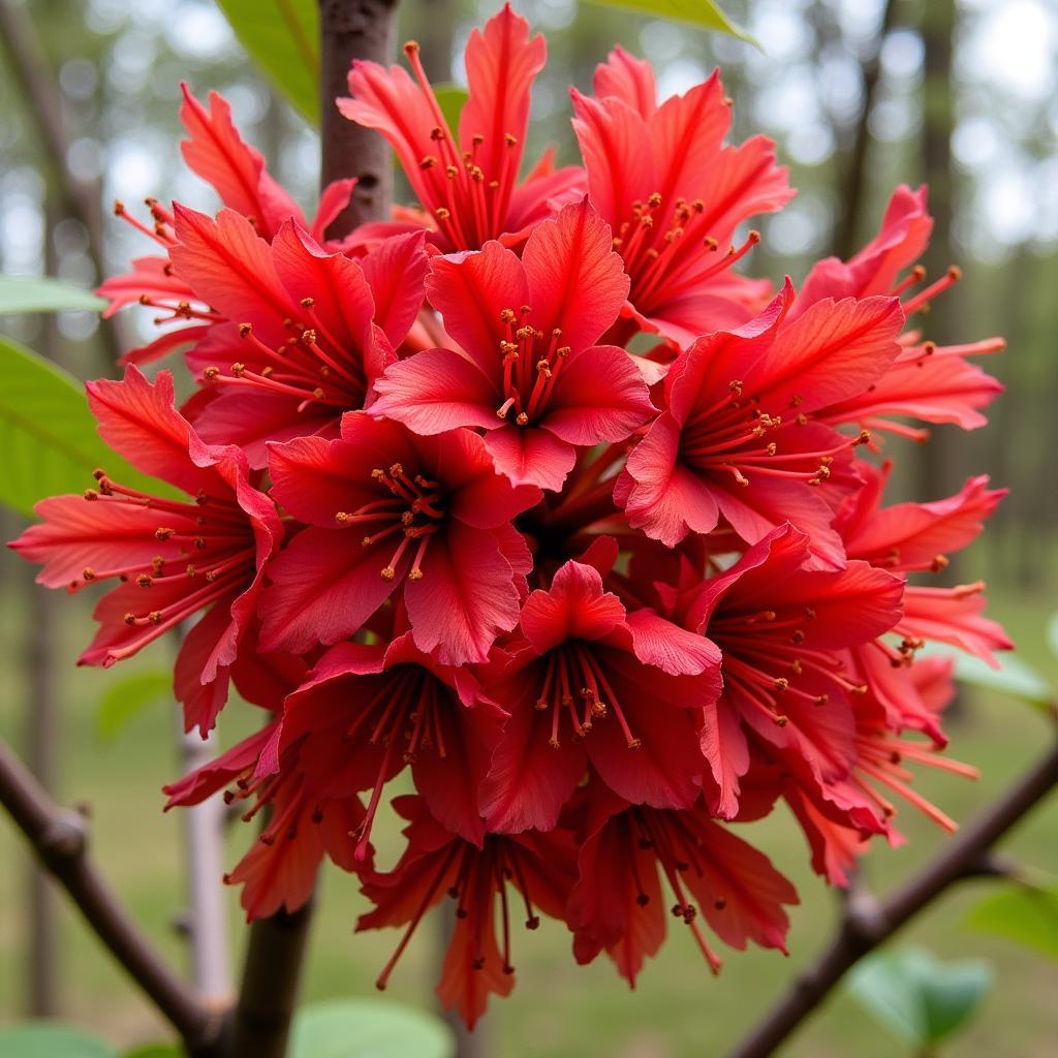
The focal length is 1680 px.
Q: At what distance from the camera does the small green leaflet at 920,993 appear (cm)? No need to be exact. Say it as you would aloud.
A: Fifty-two centimetres
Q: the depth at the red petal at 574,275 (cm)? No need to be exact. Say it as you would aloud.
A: Twenty-nine centimetres
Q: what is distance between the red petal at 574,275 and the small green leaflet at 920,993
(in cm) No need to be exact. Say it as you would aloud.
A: Thirty-two centimetres
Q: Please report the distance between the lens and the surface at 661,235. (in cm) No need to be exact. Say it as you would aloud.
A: Thirty-two centimetres
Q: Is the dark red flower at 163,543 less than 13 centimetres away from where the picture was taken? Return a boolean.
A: False
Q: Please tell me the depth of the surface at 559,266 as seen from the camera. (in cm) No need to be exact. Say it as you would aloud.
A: Twenty-eight centimetres
